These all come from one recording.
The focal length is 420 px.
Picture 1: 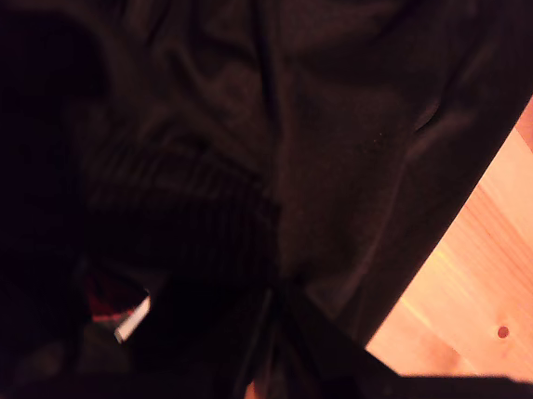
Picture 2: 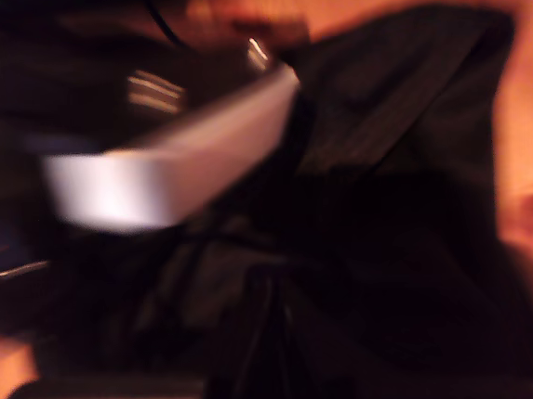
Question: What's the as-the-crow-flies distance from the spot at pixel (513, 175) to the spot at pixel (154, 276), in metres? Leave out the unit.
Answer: 0.188

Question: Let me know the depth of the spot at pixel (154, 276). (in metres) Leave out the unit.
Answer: 0.215

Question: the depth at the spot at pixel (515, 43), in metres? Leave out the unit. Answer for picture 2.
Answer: 0.235

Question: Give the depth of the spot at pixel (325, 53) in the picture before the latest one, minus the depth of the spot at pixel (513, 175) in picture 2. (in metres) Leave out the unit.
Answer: 0.039

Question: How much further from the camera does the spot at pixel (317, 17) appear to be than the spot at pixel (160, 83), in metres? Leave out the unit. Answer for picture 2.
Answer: 0.161

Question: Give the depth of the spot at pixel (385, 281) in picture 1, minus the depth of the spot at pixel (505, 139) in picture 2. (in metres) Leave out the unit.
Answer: 0.063

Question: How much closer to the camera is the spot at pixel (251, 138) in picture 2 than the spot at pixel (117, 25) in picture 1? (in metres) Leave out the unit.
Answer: 0.098

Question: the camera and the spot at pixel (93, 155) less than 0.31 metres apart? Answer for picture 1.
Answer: yes

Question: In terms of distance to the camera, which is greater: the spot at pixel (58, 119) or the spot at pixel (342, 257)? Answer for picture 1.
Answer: spot at pixel (342, 257)

